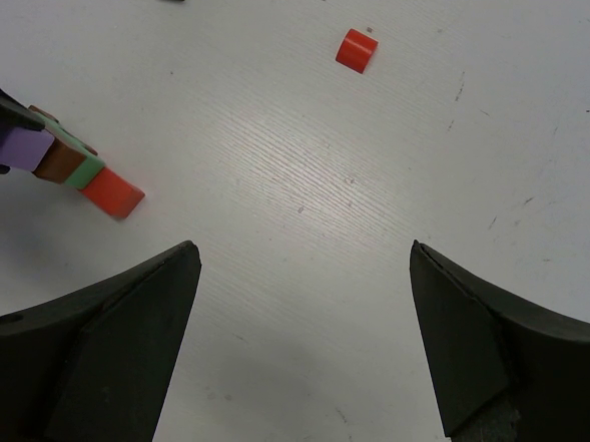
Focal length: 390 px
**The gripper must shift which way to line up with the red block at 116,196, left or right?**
left

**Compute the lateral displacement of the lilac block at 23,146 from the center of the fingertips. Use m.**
0.19 m to the left

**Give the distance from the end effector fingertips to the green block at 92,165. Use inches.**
10 in

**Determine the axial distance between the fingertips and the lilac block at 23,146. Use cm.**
11 cm

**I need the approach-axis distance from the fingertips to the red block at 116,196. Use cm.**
14 cm

